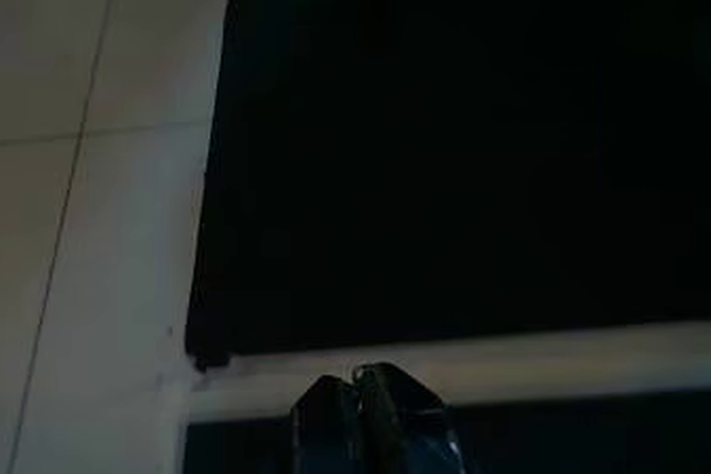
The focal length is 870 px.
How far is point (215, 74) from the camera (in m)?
1.063
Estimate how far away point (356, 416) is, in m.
0.091
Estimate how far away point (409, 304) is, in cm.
85.6
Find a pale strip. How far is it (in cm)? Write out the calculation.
Pixel: (562, 359)
Endpoints: (570, 333), (575, 396)
Apparent size = √((575 - 570)² + (396 - 333)²) = 63 px
Physical size ≈ 6.2 cm
Distance = focal length · physical size / apparent size = 870 · 6.2 / 63 = 85.6 cm
